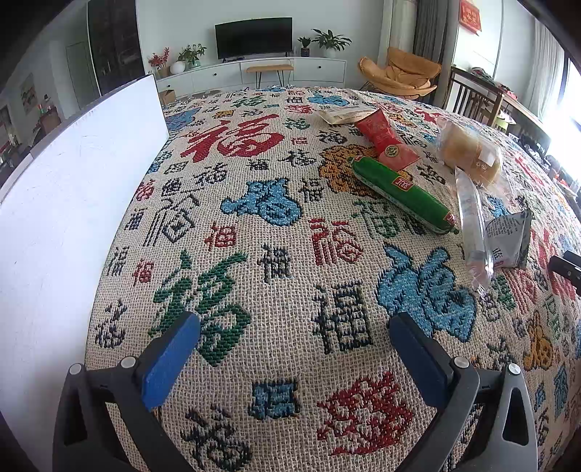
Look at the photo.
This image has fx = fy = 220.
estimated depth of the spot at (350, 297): 0.117m
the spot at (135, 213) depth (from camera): 0.157m
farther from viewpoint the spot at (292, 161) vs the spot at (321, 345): the spot at (292, 161)
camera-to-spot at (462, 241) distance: 0.141m
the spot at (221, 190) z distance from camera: 0.168m
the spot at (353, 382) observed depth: 0.090m
